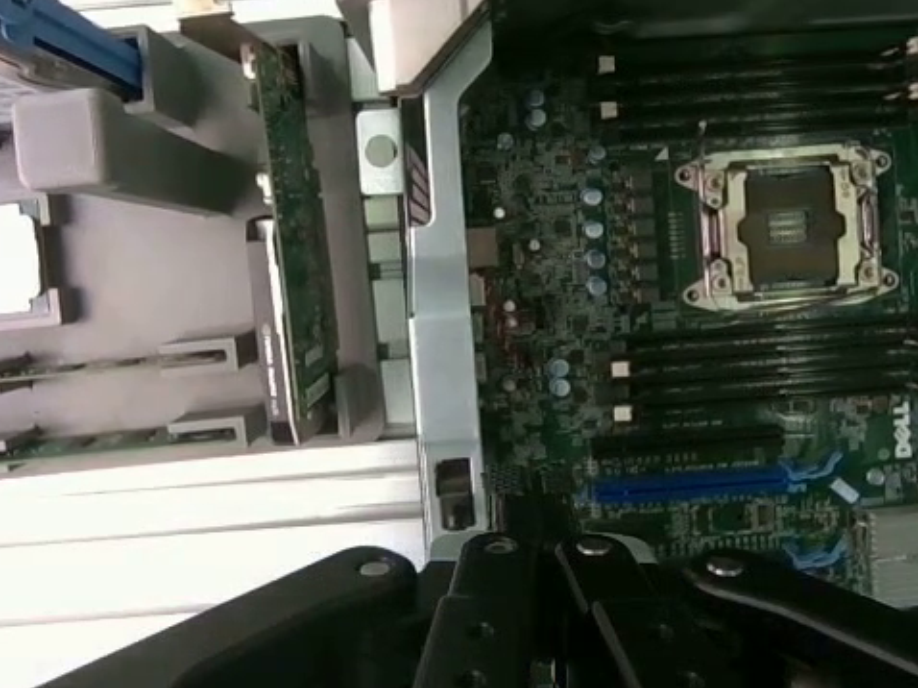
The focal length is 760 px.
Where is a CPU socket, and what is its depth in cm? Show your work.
Location: (788, 218)
Edge pixels: (699, 233), (878, 222)
Apparent span = sqrt((878 - 699)**2 + (233 - 222)**2) = 179 px
Real span ~ 8.5 cm
Distance = focal length * real span / apparent span = 760 * 8.5 / 179 = 36.1 cm
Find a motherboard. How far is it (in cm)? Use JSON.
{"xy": [780, 275], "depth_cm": 35.4}
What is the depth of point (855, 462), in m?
0.359
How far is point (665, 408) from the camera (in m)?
0.356
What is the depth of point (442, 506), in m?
0.207
